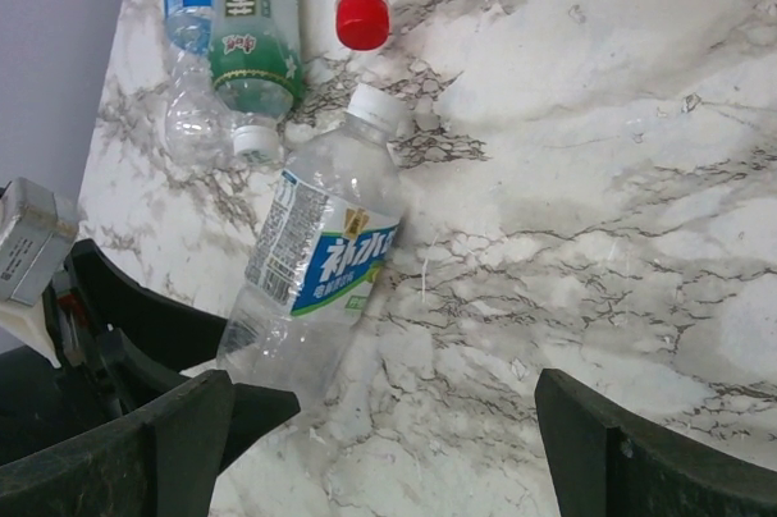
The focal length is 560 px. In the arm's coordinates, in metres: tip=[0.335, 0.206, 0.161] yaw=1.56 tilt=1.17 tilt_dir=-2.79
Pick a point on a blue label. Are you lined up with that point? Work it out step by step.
Blue label: at (347, 259)
Where the gripper would land if it went straight down: (587, 387)
Offset right in the picture ≈ -0.114 m
Offset up in the picture ≈ 0.073 m
Picture right, in the arm's axes = (cos(yaw), sin(yaw)) = (cos(1.56), sin(1.56)) = (0.011, 1.000)
Picture up, in the arm's axes = (-sin(yaw), cos(yaw)) = (-1.000, 0.011)
Move = offset right * picture right + offset up * picture up = -0.114 * (0.011, 1.000) + 0.073 * (-1.000, 0.011) = (-0.074, -0.113) m
New position = tip + move = (0.335, 0.206) + (-0.074, -0.113) = (0.261, 0.093) m
Length of the move = sqrt((-0.074)^2 + (-0.113)^2) = 0.135 m
Lined up (within 0.02 m)? 0.135 >= 0.02, so no
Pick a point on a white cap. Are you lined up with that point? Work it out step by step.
White cap: at (376, 108)
Where the gripper would land if it went straight down: (587, 387)
Offset right in the picture ≈ -0.080 m
Offset up in the picture ≈ 0.145 m
Picture right, in the arm's axes = (cos(yaw), sin(yaw)) = (cos(1.56), sin(1.56)) = (0.011, 1.000)
Picture up, in the arm's axes = (-sin(yaw), cos(yaw)) = (-1.000, 0.011)
Move = offset right * picture right + offset up * picture up = -0.080 * (0.011, 1.000) + 0.145 * (-1.000, 0.011) = (-0.146, -0.078) m
New position = tip + move = (0.335, 0.206) + (-0.146, -0.078) = (0.189, 0.128) m
Length of the move = sqrt((-0.146)^2 + (-0.078)^2) = 0.166 m
Lined up (within 0.02 m)? 0.166 >= 0.02, so no
